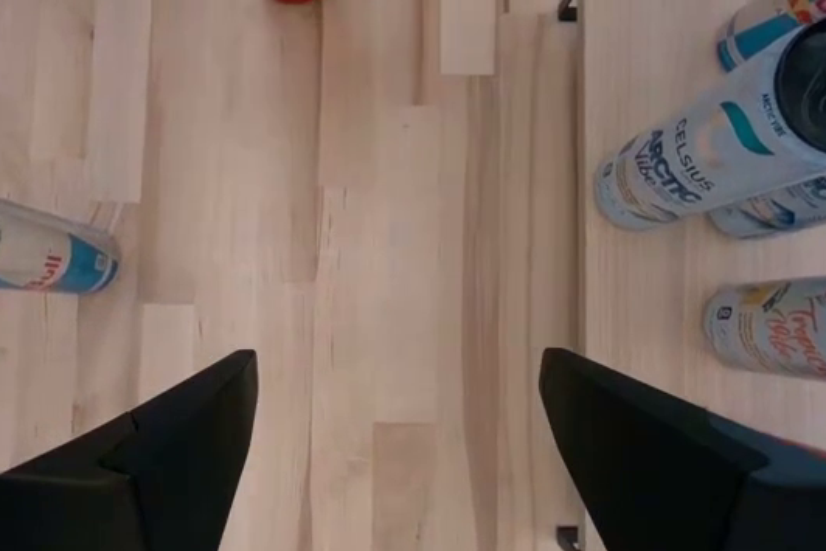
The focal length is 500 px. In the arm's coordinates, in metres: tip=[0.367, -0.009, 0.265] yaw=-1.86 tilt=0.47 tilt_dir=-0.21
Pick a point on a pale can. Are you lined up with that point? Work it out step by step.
Pale can: pixel (781, 325)
Going straight down, the gripper lands at: (388, 346)
Offset right in the image ≈ 0.208 m
Offset up in the image ≈ 0.013 m
Image right, in the arm's axes = (cos(yaw), sin(yaw)) = (cos(-1.86), sin(-1.86)) = (-0.285, -0.958)
Image up, in the arm's axes = (-sin(yaw), cos(yaw)) = (0.958, -0.285)
Move = offset right · image right + offset up · image up = 0.208 · (-0.285, -0.958) + 0.013 · (0.958, -0.285) = (-0.047, -0.203) m
Target = tip + move = (0.367, -0.009) + (-0.047, -0.203) = (0.320, -0.212) m
Length of the move = √((-0.047)² + (-0.203)²) = 0.208 m
Lined up (within 0.02 m)? 0.208 ≥ 0.02, so no
